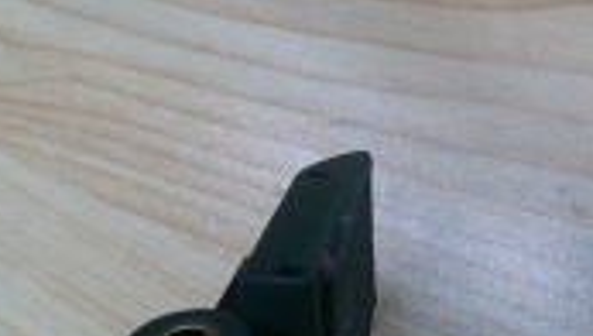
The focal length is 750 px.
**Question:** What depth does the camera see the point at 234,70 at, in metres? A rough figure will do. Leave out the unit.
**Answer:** 0.14

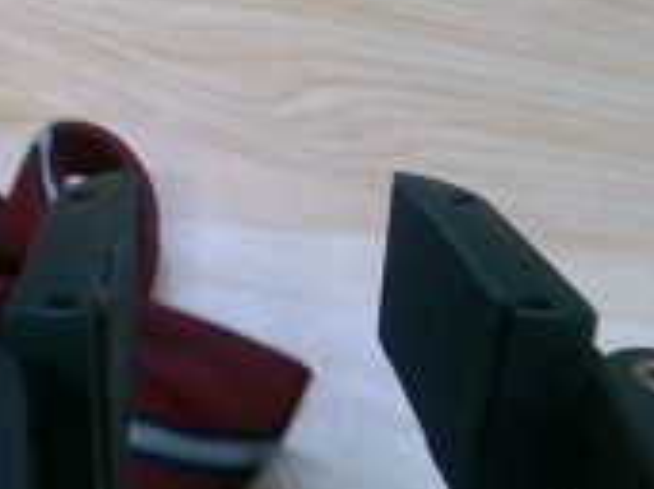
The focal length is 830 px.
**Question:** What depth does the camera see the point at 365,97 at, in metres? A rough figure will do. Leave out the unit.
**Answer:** 0.19

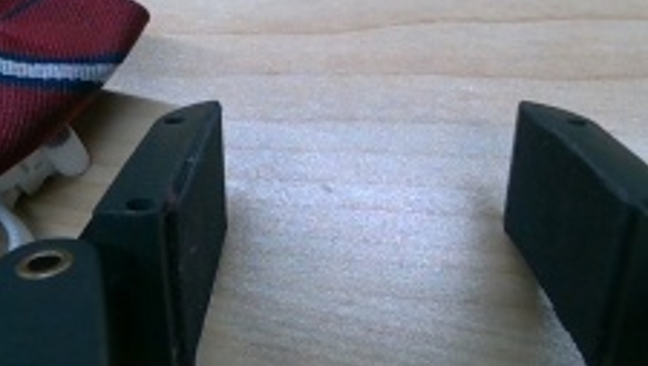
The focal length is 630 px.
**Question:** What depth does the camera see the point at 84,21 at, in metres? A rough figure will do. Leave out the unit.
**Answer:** 0.10

